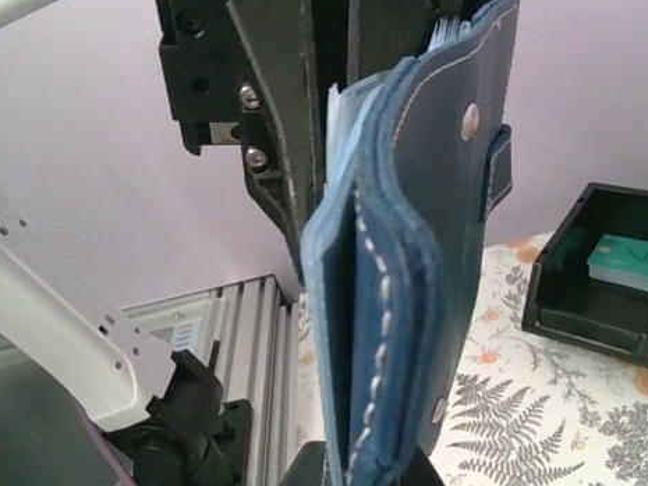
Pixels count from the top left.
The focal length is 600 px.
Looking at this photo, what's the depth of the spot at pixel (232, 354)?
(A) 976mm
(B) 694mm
B
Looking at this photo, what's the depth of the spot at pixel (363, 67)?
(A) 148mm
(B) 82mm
A
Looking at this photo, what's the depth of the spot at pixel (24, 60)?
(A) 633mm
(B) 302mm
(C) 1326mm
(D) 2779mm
A
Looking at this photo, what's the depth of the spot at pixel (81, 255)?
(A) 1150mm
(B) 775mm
B
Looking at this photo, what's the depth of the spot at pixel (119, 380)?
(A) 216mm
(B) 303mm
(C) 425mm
C
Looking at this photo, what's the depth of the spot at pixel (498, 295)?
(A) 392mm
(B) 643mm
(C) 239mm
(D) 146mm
B
